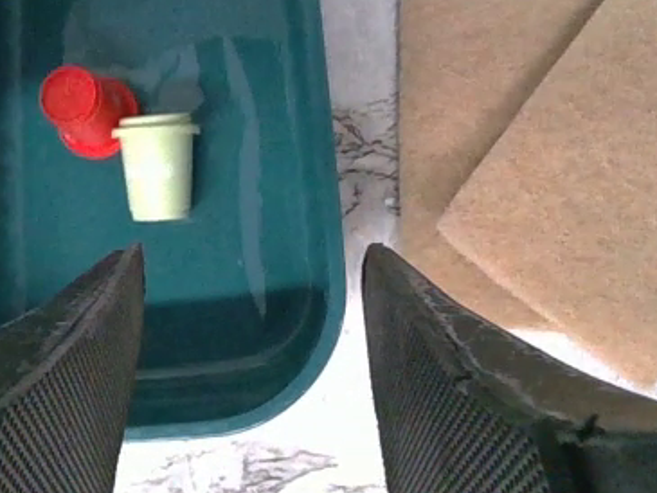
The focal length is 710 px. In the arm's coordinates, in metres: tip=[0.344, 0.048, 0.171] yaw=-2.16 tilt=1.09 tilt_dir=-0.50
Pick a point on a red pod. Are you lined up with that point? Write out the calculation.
Red pod: pixel (85, 105)
Spot straight below the gripper: (312, 299)
Offset right in the picture: about -0.085 m
Offset up in the picture: about 0.075 m
Picture right, in the arm's axes = (cos(yaw), sin(yaw)) = (cos(-2.16), sin(-2.16)) = (-0.556, -0.831)
Picture up, in the arm's axes = (-sin(yaw), cos(yaw)) = (0.831, -0.556)
Move = offset right * picture right + offset up * picture up = -0.085 * (-0.556, -0.831) + 0.075 * (0.831, -0.556) = (0.110, 0.029) m
Target = tip + move = (0.344, 0.048) + (0.110, 0.029) = (0.454, 0.077) m
Length of the move = sqrt(0.110^2 + 0.029^2) = 0.114 m
Lined up (within 0.02 m)? 0.114 >= 0.02, so no
